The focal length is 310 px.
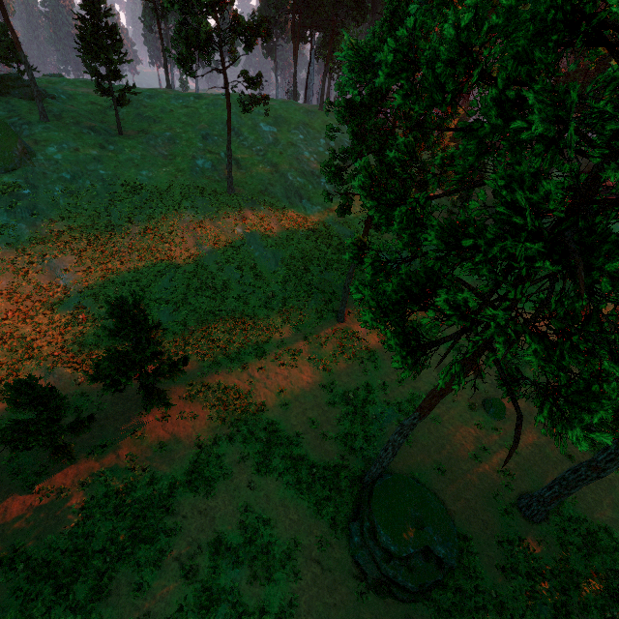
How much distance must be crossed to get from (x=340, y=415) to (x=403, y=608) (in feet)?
33.2

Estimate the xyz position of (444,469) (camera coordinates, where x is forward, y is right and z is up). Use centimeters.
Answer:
(2006, 875, -1038)

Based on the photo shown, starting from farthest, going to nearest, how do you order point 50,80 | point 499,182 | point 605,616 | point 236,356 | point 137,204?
1. point 50,80
2. point 137,204
3. point 236,356
4. point 605,616
5. point 499,182

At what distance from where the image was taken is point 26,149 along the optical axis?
3014 centimetres

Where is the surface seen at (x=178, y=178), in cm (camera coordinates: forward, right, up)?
(3575, -1514, 1514)

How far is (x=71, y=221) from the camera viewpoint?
94.4 ft

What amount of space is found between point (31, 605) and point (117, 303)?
12.7m

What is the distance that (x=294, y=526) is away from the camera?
54.4ft

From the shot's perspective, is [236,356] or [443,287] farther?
[236,356]

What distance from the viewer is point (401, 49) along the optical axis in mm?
5797

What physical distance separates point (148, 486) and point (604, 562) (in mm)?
24982

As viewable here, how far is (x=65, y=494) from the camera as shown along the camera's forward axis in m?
15.2

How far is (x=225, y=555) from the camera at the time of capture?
49.0ft

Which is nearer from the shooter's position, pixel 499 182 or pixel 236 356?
pixel 499 182

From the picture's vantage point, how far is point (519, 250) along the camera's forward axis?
4.61 metres

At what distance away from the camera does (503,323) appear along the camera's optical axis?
4.99m

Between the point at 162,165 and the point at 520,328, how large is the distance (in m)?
41.5

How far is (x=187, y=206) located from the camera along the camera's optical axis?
33312mm

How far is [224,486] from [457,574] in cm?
1301

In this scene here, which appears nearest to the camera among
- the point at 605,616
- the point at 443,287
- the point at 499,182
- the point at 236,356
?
the point at 499,182

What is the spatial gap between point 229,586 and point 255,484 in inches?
180

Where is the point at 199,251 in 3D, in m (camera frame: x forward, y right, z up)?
(31.30, -11.10, 5.82)

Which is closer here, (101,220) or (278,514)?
(278,514)
